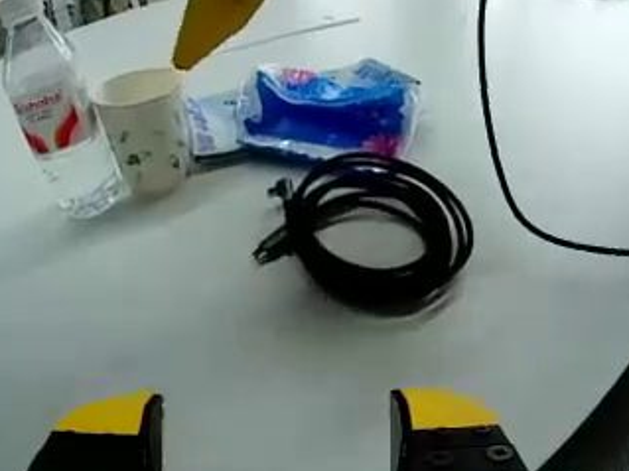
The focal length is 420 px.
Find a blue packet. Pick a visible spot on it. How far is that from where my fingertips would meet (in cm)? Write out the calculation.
Where the fingertips would meet: at (268, 370), depth ~ 12.4 cm
Blue packet: at (296, 115), depth ~ 32.4 cm
Forward = object depth - fingertip depth = 32.4 - 12.4 = 20.0 cm
Right of the fingertips ~ 1.8 cm
Down from the fingertips ~ -12.6 cm
Total distance = sqrt(forward**2 + right**2 + down**2) = sqrt(20.0**2 + 1.8**2 + (-12.6)**2) = 23.7 cm
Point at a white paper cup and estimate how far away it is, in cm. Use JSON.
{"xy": [139, 105], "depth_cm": 25.4}
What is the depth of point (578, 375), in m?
0.16
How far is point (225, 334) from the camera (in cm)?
21.1
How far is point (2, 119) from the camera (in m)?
0.51
